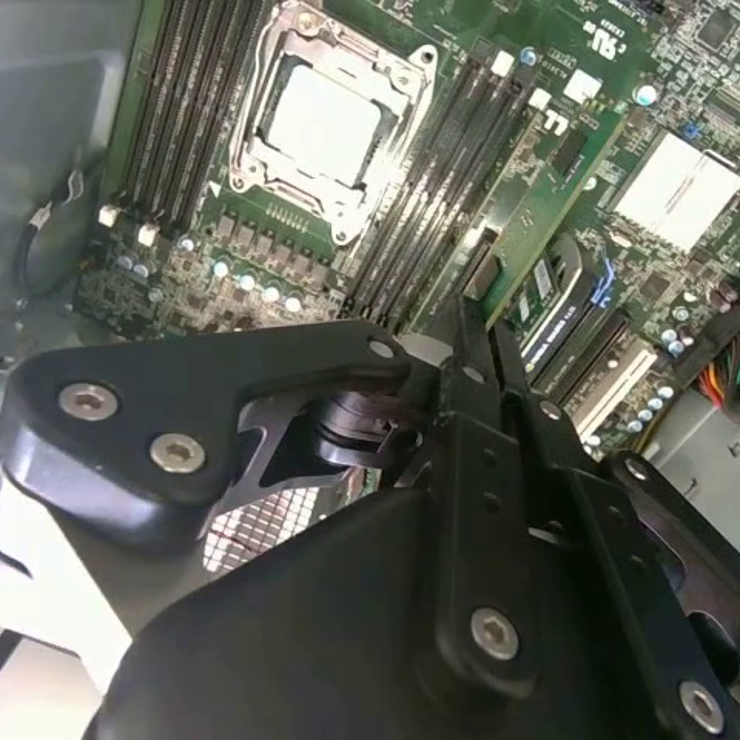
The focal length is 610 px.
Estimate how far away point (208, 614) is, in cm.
6.1
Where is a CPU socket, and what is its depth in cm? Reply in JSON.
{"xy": [333, 108], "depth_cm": 27.3}
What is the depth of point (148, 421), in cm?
7.7
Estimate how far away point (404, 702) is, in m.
0.06
